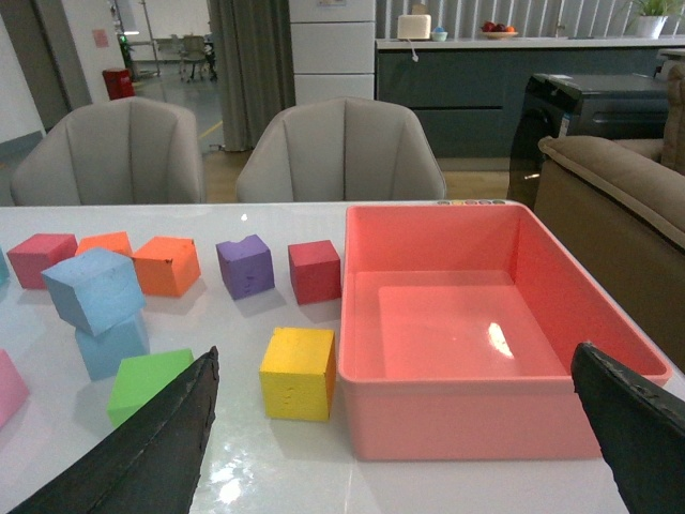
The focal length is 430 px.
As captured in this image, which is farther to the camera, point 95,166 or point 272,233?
point 95,166

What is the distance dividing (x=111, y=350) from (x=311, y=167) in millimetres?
716

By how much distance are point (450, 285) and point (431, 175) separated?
0.424 m

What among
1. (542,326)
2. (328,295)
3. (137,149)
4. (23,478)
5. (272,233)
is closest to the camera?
(23,478)

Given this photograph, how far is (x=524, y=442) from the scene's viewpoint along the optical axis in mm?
346

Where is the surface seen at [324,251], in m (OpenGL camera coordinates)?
(-0.025, 0.015, -0.567)

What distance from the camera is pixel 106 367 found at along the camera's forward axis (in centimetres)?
44.9

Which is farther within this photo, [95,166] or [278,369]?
[95,166]

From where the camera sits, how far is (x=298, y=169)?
105.5 centimetres

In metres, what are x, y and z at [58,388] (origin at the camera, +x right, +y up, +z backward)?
(-0.303, -0.134, -0.448)

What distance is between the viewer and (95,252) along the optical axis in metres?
0.439

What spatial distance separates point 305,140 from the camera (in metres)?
1.045

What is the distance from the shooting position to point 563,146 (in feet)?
5.057

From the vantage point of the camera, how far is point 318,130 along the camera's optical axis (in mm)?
1048

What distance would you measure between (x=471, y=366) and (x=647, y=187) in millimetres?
999

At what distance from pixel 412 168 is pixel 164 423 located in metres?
0.956

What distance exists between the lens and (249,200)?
952 mm

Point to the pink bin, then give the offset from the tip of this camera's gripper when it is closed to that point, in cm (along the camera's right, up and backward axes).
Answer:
[482,322], offset (16.2, -5.2, -42.1)
